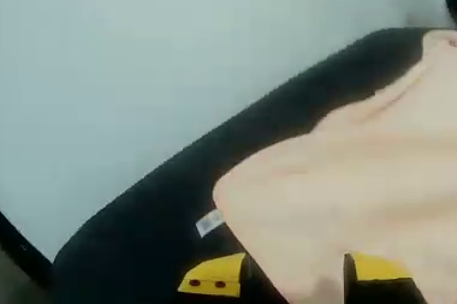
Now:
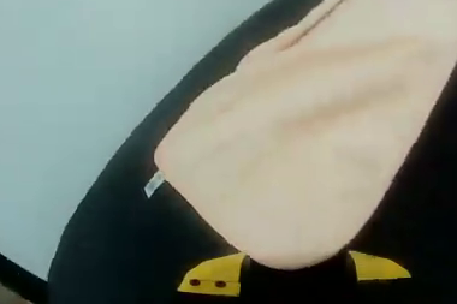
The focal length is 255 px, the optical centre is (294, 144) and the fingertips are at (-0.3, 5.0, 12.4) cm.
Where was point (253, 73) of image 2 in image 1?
[328, 141]
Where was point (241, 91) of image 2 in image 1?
[315, 157]
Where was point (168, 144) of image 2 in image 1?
[230, 186]
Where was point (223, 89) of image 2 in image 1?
[293, 149]
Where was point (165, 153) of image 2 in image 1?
[225, 194]
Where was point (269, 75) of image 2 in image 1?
[348, 148]
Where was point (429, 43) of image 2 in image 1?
out of view
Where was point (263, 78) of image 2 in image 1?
[341, 150]
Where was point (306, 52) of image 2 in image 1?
[388, 132]
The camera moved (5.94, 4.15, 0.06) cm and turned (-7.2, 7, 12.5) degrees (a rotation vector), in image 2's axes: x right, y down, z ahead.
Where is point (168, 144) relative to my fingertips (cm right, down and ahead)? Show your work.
Match in image 1: (230, 186)
Lens distortion: too large to triangulate
Depth ≈ 32.0 cm
Right of the camera ≈ -17.3 cm
Down from the camera ≈ 0.0 cm
From the fingertips = (right, down, depth) - fingertips = (-17.3, 0.0, 32.0) - (-0.3, 5.0, 12.4) = (-17.0, -5.0, 19.6) cm
Between the fingers? no
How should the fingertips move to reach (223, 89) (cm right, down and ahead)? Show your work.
Match in image 1: (293, 149)
Lens distortion: too large to triangulate
Depth ≈ 33.3 cm
Right of the camera ≈ -9.8 cm
Down from the camera ≈ -7.5 cm
From the fingertips = (right, down, depth) - fingertips = (-9.8, -7.5, 33.3) - (-0.3, 5.0, 12.4) = (-9.5, -12.5, 20.9) cm
Between the fingers? no
